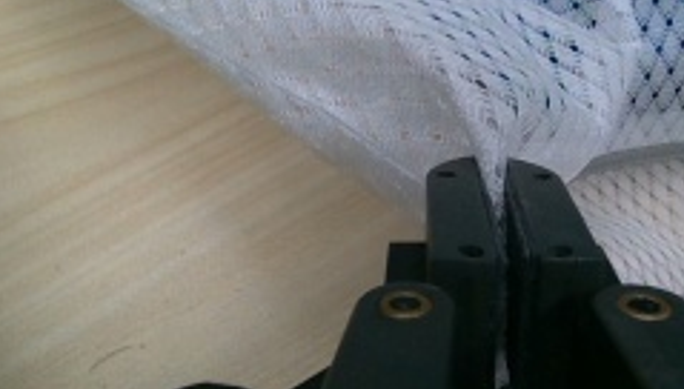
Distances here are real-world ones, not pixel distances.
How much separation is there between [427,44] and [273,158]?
0.242ft

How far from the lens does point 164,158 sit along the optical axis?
17.7 cm

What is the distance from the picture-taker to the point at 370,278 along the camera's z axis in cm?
16.5

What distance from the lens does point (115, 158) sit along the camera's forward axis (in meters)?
0.176

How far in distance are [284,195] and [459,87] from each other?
2.83 inches

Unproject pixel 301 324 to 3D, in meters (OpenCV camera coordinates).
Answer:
(-0.009, 0.033, 0.157)

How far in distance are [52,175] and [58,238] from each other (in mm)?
18

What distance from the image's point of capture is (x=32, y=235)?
0.163 metres

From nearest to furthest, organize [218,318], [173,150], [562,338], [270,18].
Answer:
1. [562,338]
2. [270,18]
3. [218,318]
4. [173,150]

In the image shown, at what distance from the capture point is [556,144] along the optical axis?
5.27 inches

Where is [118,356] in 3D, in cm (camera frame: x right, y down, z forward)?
(-5.0, 3.7, 15.0)

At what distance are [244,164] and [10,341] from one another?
69mm

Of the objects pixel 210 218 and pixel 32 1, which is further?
pixel 32 1

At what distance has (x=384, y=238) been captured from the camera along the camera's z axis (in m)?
0.171

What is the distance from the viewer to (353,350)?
0.220ft

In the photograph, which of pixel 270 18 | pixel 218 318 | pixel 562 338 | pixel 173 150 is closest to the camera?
pixel 562 338

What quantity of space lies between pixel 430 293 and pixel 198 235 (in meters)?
0.102

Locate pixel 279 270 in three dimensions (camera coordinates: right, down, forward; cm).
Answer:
(-1.5, 2.0, 16.4)

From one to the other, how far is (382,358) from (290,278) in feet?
0.324

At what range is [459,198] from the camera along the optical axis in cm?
9.6

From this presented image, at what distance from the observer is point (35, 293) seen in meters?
0.156

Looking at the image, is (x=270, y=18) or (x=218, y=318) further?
(x=218, y=318)

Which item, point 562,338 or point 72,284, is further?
point 72,284
